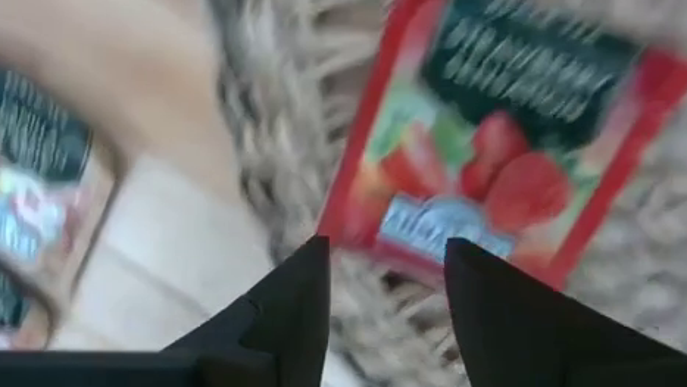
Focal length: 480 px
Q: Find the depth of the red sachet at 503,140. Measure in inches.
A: approx. 4.2 inches
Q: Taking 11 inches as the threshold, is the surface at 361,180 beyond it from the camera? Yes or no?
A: no
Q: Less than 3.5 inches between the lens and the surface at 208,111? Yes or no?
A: no
